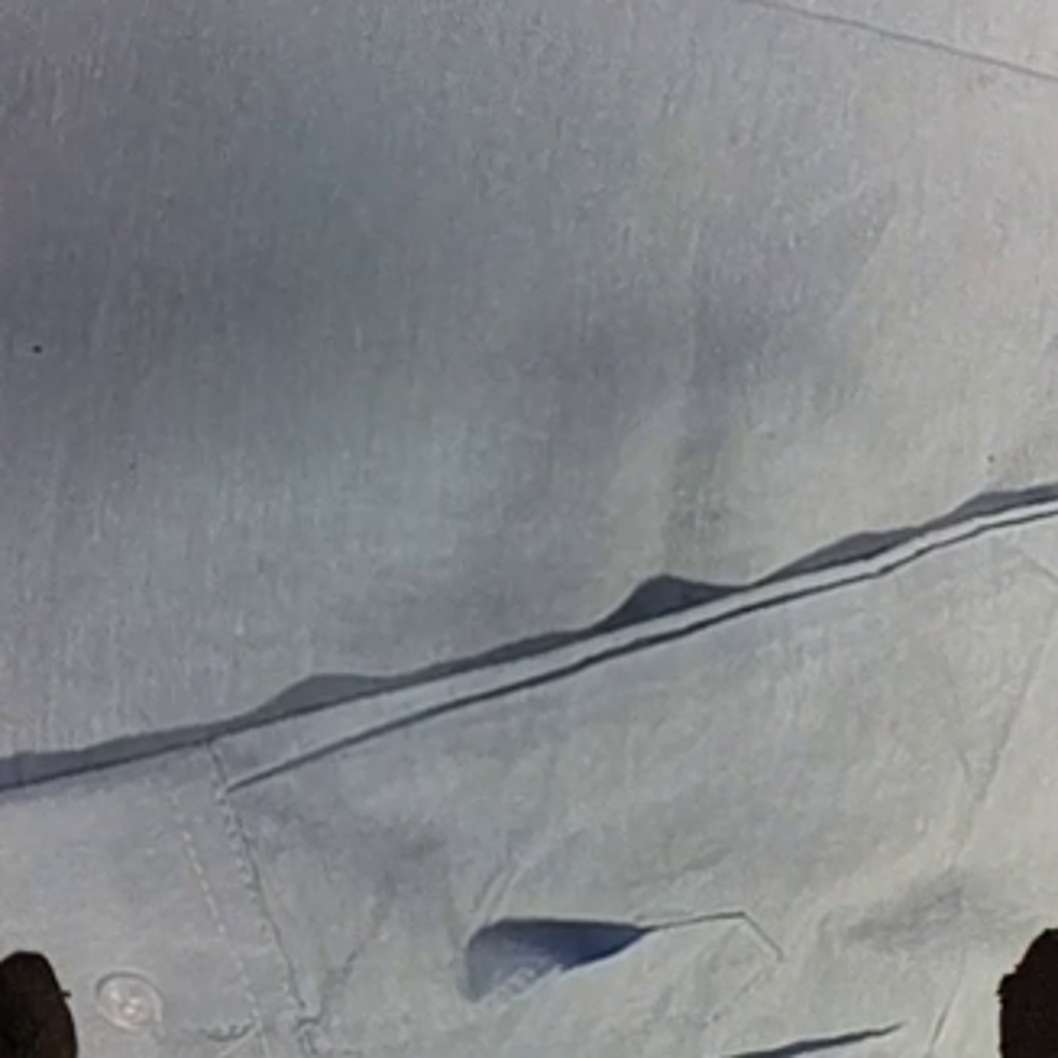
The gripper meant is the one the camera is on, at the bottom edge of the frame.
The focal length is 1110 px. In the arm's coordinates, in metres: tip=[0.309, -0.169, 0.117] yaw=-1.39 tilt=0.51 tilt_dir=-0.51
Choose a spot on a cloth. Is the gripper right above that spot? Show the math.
Cloth: at (584, 367)
Spot straight below the gripper: (352, 741)
Offset right in the picture: about 0.043 m
Offset up in the picture: about 0.061 m
Picture right, in the arm's axes = (cos(yaw), sin(yaw)) = (cos(-1.39), sin(-1.39)) = (0.180, -0.984)
Picture up, in the arm's axes = (-sin(yaw), cos(yaw)) = (0.984, 0.180)
Move = offset right * picture right + offset up * picture up = 0.043 * (0.180, -0.984) + 0.061 * (0.984, 0.180) = (0.068, -0.031) m
Target = tip + move = (0.309, -0.169) + (0.068, -0.031) = (0.377, -0.200) m
Distance to move = sqrt(0.068^2 + (-0.031)^2) = 0.075 m
Lined up (within 0.02 m)? 0.075 >= 0.02, so no
